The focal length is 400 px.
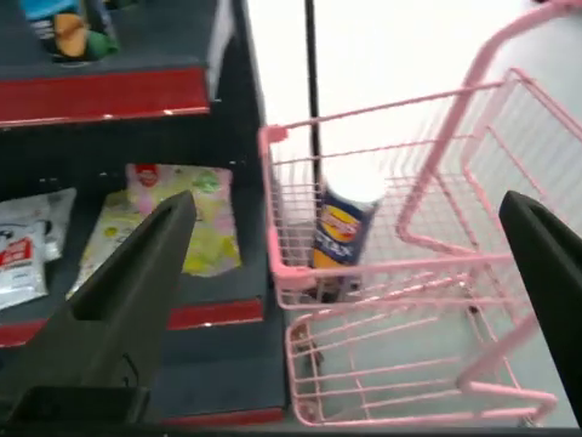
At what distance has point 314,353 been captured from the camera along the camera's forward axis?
1.107 m

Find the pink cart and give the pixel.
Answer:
(389, 106)

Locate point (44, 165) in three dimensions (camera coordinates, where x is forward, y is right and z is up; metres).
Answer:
(0.817, -0.488, 0.105)

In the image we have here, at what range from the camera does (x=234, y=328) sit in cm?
107.5

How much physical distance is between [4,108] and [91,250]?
40.2 centimetres

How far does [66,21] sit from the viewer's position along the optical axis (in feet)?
1.158

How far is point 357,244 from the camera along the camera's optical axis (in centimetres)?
45.6

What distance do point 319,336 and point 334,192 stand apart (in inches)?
32.64

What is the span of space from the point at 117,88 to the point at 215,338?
0.808 m

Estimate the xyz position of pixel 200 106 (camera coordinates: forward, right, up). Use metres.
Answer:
(0.392, -0.087, 0.108)

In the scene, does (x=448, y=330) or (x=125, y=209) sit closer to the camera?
(x=125, y=209)

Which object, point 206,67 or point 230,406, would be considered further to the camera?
point 230,406

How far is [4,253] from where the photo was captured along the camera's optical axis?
73.3 centimetres

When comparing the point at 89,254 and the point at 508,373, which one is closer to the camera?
the point at 89,254

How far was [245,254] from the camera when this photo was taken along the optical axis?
0.740m

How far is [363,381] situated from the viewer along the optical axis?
1093 millimetres

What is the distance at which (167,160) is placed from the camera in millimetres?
818

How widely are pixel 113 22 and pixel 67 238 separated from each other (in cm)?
49.5
